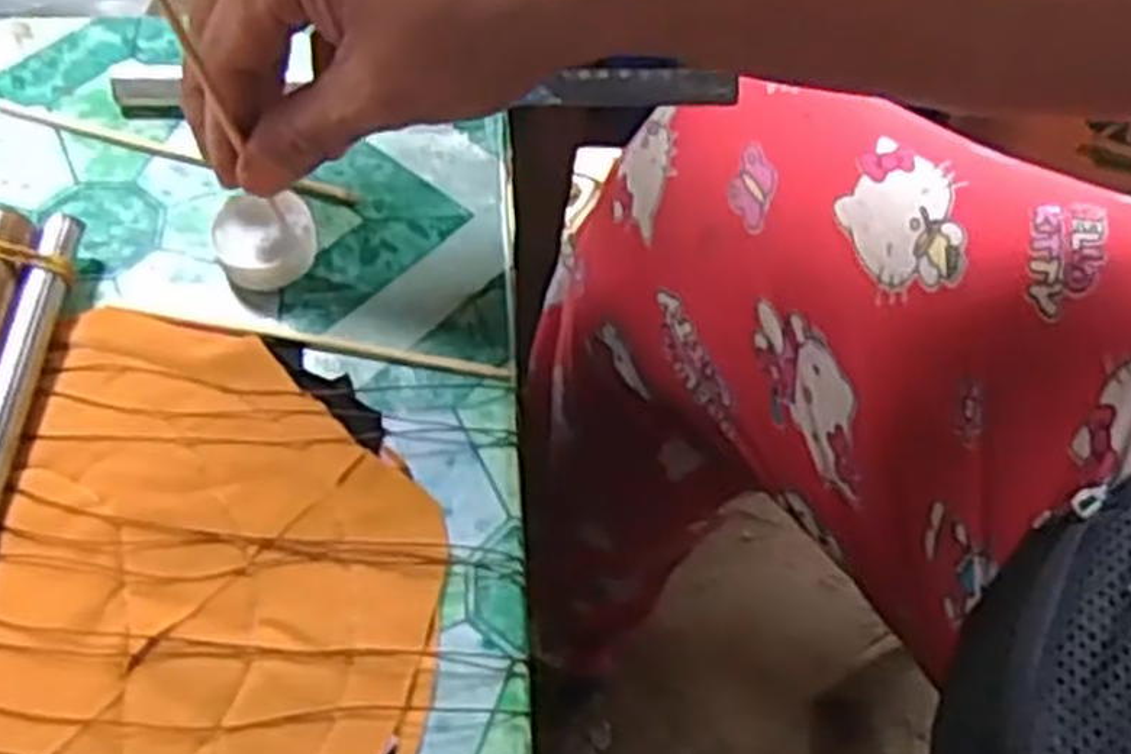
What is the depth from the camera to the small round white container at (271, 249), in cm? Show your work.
Opposite edges: (212, 242), (317, 242)
Real span parallel to the image plane ≈ 3.2 cm
Span in the image = 317 - 212 = 105 px
Focal length ≈ 1160 px
Distance from the camera = focal length * real span / span in the image = 1160 * 3.2 / 105 = 35.4 cm
